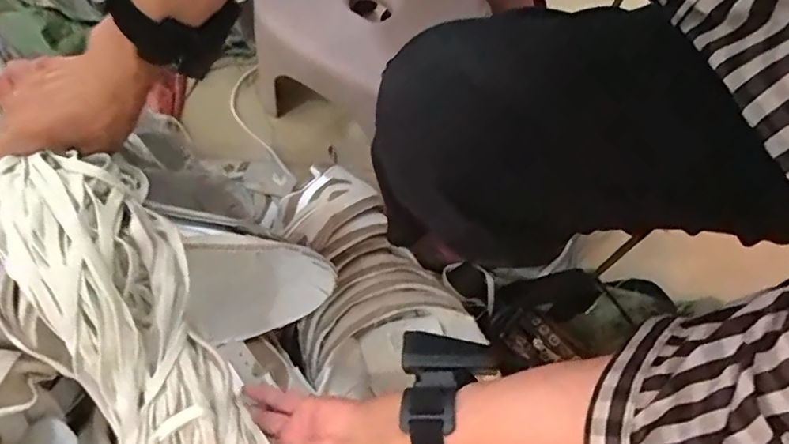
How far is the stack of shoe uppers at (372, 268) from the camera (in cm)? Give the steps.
Opposite edges: (286, 197), (412, 384)
Actual span ≈ 23.7 cm
Apparent span = √((412 - 286)² + (384 - 197)²) = 225 px
Focal length ≈ 540 px
Depth = focal length · actual span / apparent span = 540 · 23.7 / 225 = 56.9 cm
